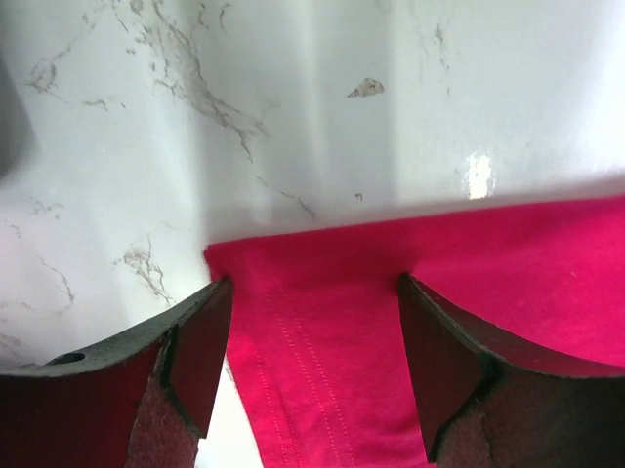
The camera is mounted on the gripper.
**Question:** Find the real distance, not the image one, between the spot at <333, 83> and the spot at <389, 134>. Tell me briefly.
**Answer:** 2.5 cm or so.

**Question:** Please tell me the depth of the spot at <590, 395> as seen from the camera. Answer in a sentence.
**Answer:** I'd say 4.6 cm.

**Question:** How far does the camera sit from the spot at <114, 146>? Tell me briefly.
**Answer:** Roughly 13.8 cm from the viewpoint.

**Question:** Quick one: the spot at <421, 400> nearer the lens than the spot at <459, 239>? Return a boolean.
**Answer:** True

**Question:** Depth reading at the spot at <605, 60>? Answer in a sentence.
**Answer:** That's 11.8 cm.

